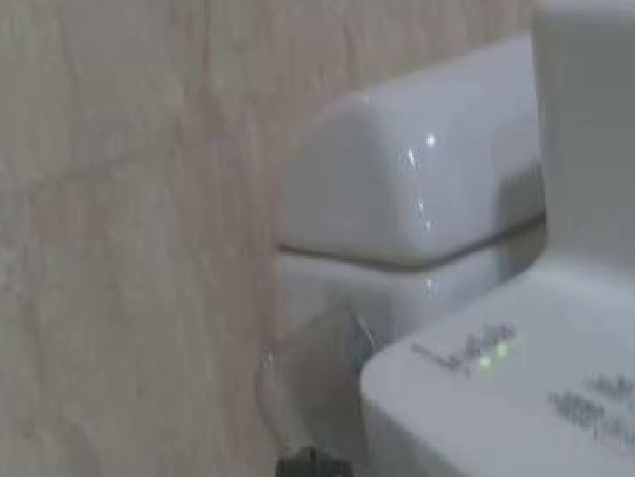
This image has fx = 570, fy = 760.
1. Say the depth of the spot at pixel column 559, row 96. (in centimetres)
21.0
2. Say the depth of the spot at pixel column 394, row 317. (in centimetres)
26.4
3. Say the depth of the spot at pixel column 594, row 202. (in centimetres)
20.5
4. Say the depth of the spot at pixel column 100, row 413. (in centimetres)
32.2
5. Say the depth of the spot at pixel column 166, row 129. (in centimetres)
35.5
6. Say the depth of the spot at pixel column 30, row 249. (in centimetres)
31.2
